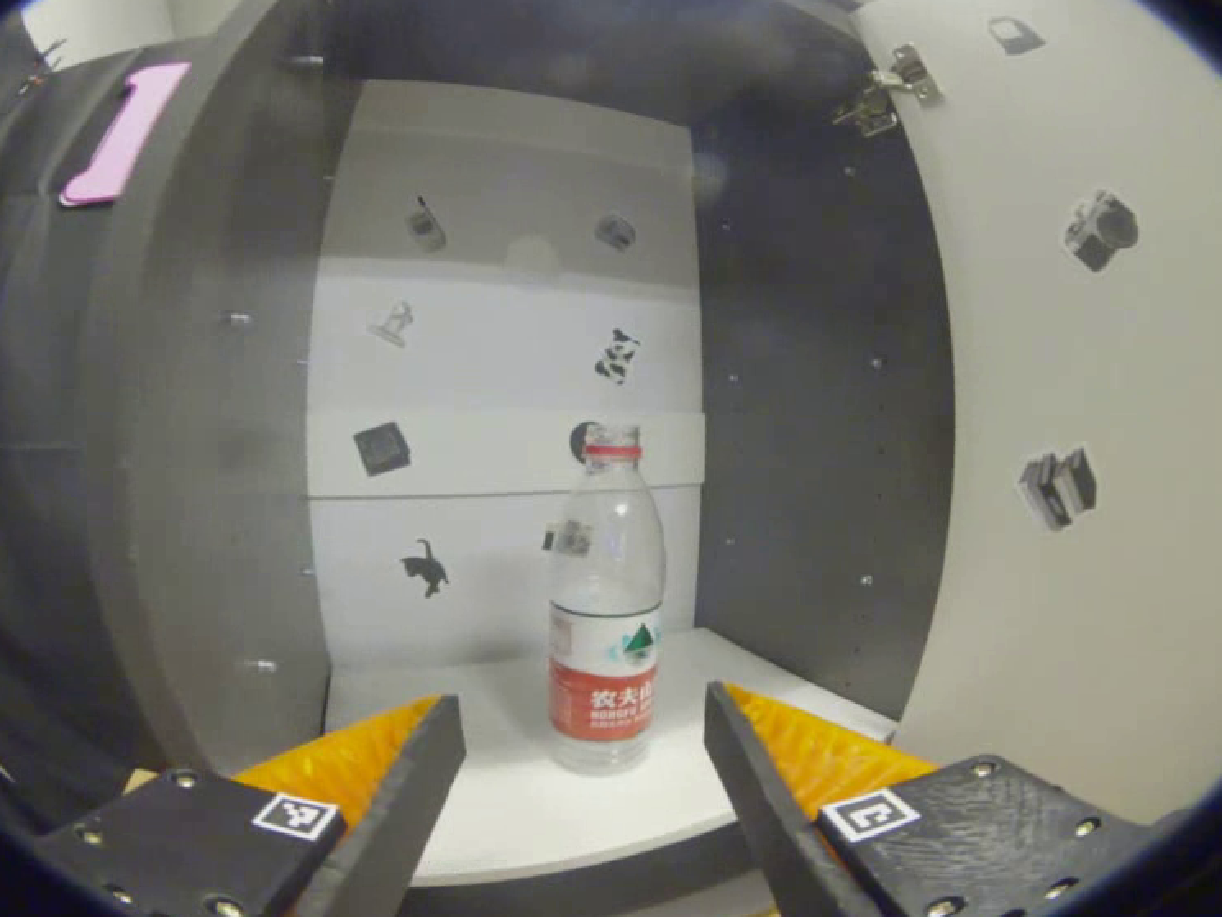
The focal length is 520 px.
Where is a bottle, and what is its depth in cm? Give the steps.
Pixel: (611, 537)
Edge pixels: (552, 597), (662, 599)
Size in pixels = sqrt((662 - 552)**2 + (599 - 597)**2) = 110 px
Physical size ~ 5.7 cm
Depth = focal length * physical size / size in pixels = 520 * 5.7 / 110 = 26.9 cm
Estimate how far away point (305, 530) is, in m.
0.35
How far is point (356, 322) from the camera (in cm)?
38.8
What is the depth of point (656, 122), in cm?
49.1
